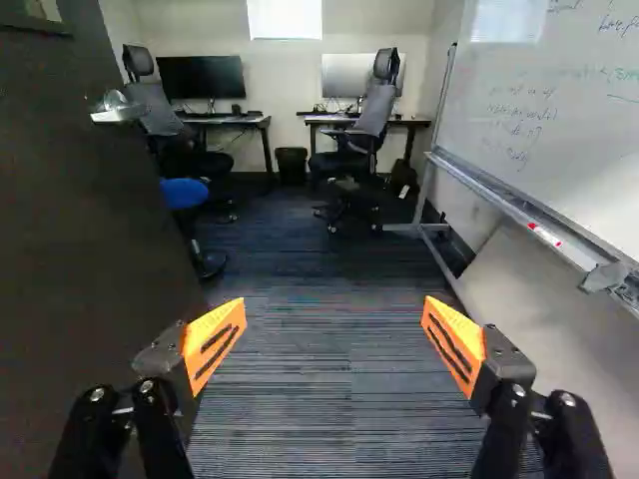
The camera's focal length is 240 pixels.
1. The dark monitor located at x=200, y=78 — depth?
about 2.38 m
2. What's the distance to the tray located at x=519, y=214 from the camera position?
about 0.81 m
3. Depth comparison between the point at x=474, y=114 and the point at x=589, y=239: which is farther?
the point at x=474, y=114
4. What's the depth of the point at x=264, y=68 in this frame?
about 2.52 m
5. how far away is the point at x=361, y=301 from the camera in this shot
about 1.40 m
